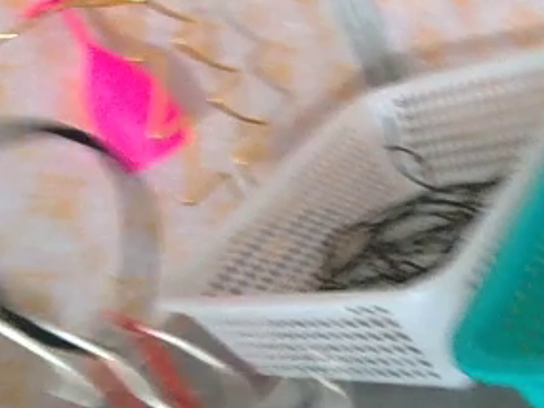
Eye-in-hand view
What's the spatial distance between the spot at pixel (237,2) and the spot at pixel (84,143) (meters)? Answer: Roughly 0.227 m in a straight line.
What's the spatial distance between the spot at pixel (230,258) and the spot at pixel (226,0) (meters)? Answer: Roughly 0.344 m in a straight line.
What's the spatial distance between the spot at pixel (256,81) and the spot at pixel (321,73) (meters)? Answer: Roughly 0.087 m in a straight line.
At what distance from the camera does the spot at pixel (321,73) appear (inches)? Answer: Roughly 35.2 in.
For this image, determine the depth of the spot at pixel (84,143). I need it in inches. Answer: 30.0 in from the camera.
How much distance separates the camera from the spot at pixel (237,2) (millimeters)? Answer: Estimated at 833 mm.
